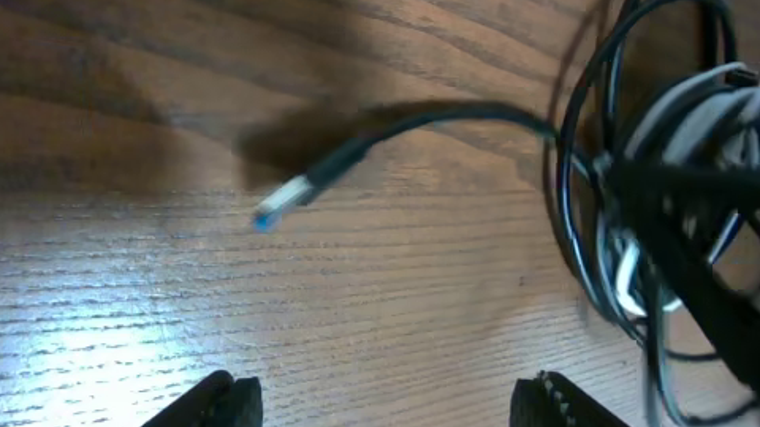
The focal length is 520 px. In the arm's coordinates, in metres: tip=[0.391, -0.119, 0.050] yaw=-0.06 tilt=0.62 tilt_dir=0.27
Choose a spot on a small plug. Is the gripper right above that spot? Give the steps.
Small plug: at (285, 200)
Going straight down, the gripper lands at: (263, 294)
Offset right in the image ~ 0.007 m
Offset up in the image ~ 0.026 m
Image right, in the arm's axes = (cos(yaw), sin(yaw)) = (cos(-0.06), sin(-0.06)) = (0.998, -0.060)
Image up, in the arm's axes = (-sin(yaw), cos(yaw)) = (0.060, 0.998)
Move = offset right * image right + offset up * image up = 0.007 * (0.998, -0.060) + 0.026 * (0.060, 0.998) = (0.009, 0.026) m
Goal = tip + move = (0.391, -0.119) + (0.009, 0.026) = (0.400, -0.093) m
Length of the move = sqrt(0.009**2 + 0.026**2) = 0.028 m
Lined up (within 0.02 m)? 0.028 >= 0.02, so no
